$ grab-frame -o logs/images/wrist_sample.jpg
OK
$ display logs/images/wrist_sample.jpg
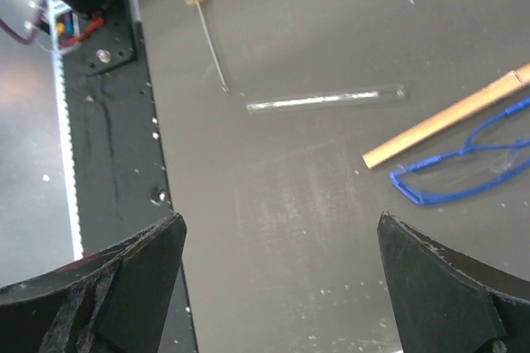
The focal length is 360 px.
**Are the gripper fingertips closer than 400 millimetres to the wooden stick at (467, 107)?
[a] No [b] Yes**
b

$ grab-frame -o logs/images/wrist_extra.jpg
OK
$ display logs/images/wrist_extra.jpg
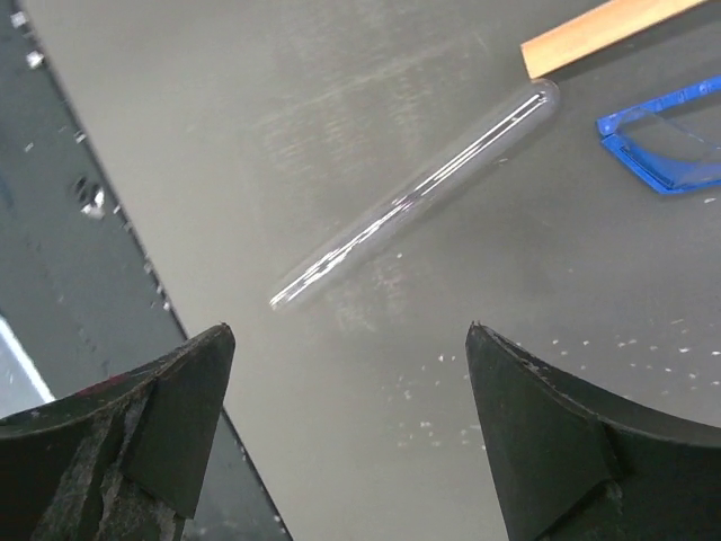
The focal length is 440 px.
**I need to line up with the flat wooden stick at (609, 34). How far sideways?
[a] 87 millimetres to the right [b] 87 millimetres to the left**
a

